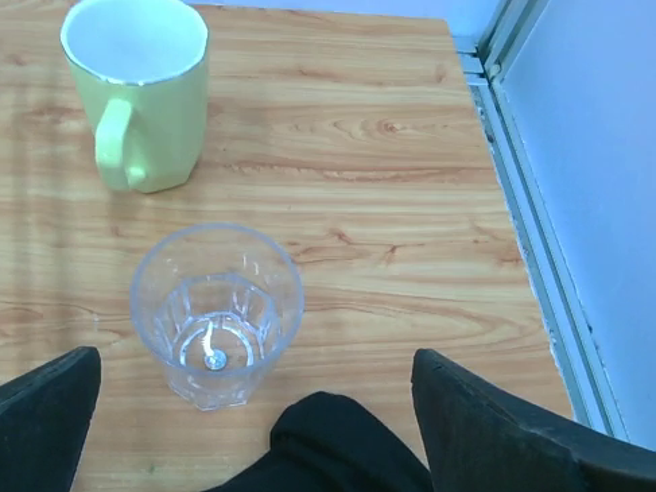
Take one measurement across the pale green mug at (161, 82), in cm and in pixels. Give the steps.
True span ≈ 7.5 cm
Edge pixels: (83, 105), (206, 69)
Span in the image = sqrt((206 - 83)^2 + (105 - 69)^2) = 128 px
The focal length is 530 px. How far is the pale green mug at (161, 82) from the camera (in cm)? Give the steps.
Distance from the camera = focal length * true span / span in the image = 530 * 7.5 / 128 = 31.1 cm
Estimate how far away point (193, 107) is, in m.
0.320
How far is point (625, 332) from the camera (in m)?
0.378
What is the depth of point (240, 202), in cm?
39.1
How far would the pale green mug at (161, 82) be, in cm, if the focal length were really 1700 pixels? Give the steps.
Distance from the camera = focal length * true span / span in the image = 1700 * 7.5 / 128 = 99.6 cm
